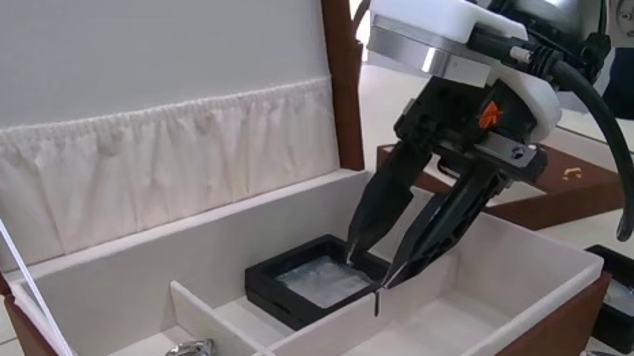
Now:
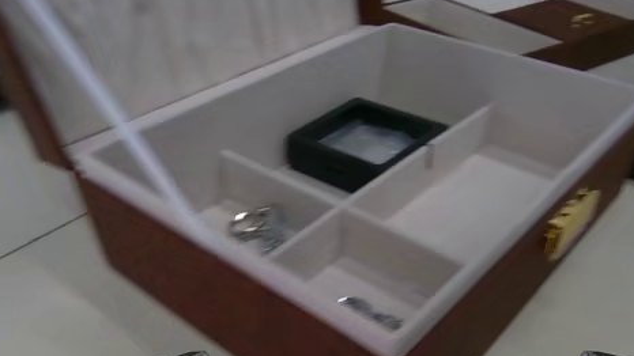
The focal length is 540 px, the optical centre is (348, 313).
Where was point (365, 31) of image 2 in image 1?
[339, 176]
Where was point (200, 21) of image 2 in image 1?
[168, 162]
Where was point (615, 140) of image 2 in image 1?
[554, 308]
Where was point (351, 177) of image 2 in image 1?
[297, 317]
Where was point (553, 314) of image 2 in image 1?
out of view
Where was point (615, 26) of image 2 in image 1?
[604, 181]
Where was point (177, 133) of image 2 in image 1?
[123, 265]
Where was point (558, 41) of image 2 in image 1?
[542, 192]
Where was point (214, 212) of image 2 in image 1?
[157, 340]
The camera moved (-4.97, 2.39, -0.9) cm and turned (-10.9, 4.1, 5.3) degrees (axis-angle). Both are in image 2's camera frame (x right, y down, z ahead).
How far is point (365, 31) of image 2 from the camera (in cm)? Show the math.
In image 1: (339, 176)
Lens distortion: small
With the camera's turn undone = (339, 176) rotated by (10.9, -4.1, -5.3) degrees = (280, 62)
Disparity in x = 280 - 365 = -85 px
Pixels from centre = 280 - 348 = -68 px
Depth = (focal length · move right - pixels from centre · move ahead) / disparity = (540 · (-4.97) - (-68) · (-0.9)) / (-85) = (-2683.8 - 61.2) / (-85) = -2745 / (-85) = 32.3 cm
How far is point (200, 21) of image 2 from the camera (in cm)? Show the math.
In image 1: (168, 162)
Lens distortion: small
With the camera's turn undone = (168, 162) rotated by (10.9, -4.1, -5.3) degrees = (89, 59)
Disparity in x = 89 - 200 = -111 px
Pixels from centre = 89 - 348 = -259 px
Depth = (focal length · move right - pixels from centre · move ahead) / disparity = (540 · (-4.97) - (-259) · (-0.9)) / (-111) = (-2683.8 - 233.1) / (-111) = -2916.9 / (-111) = 26.3 cm
